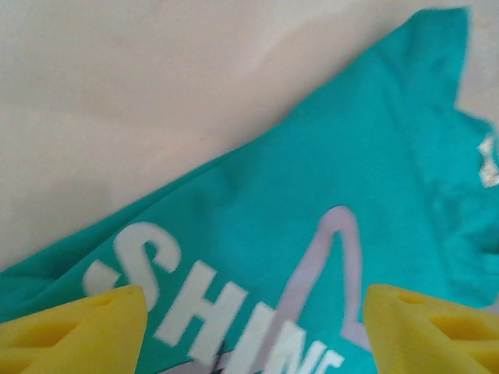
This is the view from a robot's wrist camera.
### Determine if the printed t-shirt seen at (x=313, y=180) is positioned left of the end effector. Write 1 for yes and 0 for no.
0

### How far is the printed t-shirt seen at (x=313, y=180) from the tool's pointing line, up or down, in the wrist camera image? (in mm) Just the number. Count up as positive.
8

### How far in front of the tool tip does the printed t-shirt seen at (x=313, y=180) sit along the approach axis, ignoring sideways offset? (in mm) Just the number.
70

